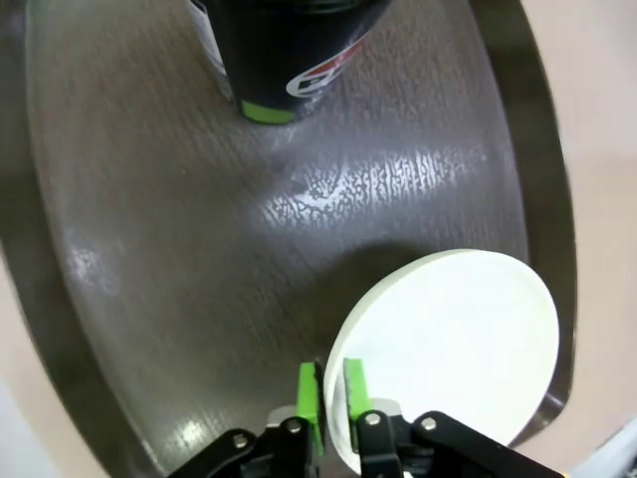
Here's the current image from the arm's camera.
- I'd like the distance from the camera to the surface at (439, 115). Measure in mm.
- 177 mm
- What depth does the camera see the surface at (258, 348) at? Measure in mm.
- 172 mm
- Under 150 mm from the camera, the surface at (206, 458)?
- Yes
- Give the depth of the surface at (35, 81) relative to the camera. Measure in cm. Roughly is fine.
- 12 cm
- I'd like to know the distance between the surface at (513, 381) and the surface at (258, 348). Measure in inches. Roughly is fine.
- 5 in
